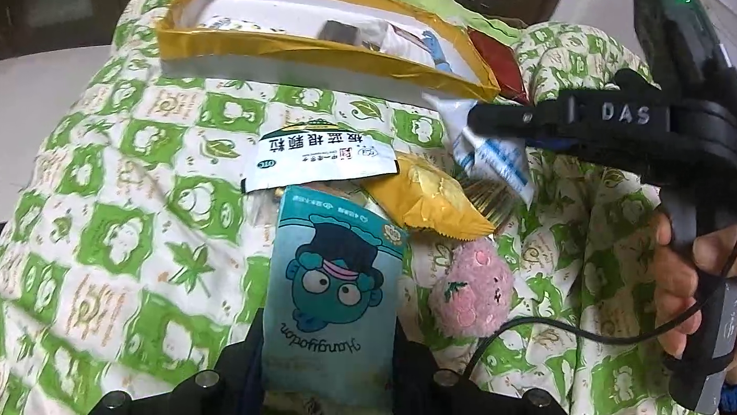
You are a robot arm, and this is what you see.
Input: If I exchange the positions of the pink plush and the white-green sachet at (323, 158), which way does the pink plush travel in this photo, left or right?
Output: left
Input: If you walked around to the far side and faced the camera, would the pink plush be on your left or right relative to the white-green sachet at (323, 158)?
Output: left
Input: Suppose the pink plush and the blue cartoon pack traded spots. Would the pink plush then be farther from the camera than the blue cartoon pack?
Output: no
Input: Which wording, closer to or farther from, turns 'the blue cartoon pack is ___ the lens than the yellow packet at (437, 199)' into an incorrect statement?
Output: farther from
